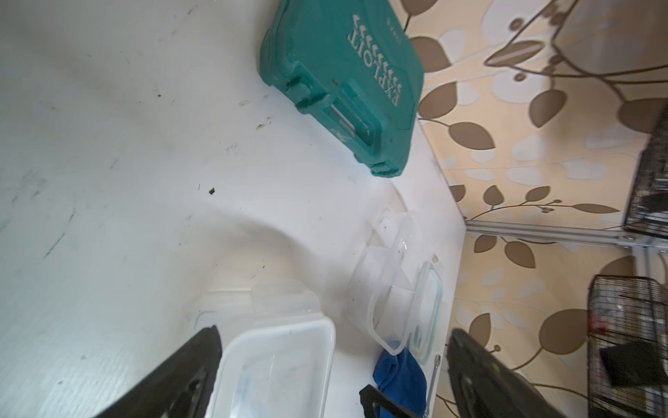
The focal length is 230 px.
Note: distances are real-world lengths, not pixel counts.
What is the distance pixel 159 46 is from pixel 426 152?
1.679ft

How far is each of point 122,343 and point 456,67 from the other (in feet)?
1.845

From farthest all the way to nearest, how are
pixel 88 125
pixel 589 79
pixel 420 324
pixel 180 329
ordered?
pixel 420 324
pixel 589 79
pixel 180 329
pixel 88 125

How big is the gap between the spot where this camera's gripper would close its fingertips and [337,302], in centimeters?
25.5

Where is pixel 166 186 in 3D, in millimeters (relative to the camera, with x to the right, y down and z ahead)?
(-131, -17, 183)

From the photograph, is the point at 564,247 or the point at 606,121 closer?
the point at 606,121

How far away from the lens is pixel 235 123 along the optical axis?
220 millimetres

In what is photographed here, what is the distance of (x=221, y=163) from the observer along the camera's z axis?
212 millimetres

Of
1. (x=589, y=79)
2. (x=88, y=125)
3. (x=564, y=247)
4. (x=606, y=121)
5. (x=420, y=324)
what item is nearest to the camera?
(x=88, y=125)

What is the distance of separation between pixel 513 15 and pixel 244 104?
1.300ft

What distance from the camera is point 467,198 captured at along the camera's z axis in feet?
2.473

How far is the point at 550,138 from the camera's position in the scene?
18.51 inches

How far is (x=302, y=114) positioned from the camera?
10.91 inches

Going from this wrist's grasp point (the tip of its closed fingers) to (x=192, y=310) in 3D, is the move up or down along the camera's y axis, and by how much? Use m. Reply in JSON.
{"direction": "down", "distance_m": 0.031}

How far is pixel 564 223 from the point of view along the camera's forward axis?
2.227 ft

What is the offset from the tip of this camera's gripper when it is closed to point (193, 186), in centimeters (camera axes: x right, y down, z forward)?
(-11.8, -6.8, 10.2)

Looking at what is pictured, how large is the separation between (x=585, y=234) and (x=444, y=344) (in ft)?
1.649

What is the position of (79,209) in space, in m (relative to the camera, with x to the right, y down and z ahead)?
(-0.164, 0.000, 0.150)

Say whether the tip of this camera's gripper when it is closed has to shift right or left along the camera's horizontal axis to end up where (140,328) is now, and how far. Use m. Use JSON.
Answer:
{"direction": "left", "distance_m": 0.145}

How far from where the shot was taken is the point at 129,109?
0.165m

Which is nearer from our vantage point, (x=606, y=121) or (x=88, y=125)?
(x=88, y=125)

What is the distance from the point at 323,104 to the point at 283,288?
0.194 metres

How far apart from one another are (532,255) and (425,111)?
1.931 ft

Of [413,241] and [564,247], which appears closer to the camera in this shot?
[413,241]

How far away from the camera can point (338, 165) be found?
1.070ft

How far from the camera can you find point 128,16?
163 mm

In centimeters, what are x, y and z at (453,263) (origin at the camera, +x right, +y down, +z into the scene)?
(38.1, 16.2, 73.8)
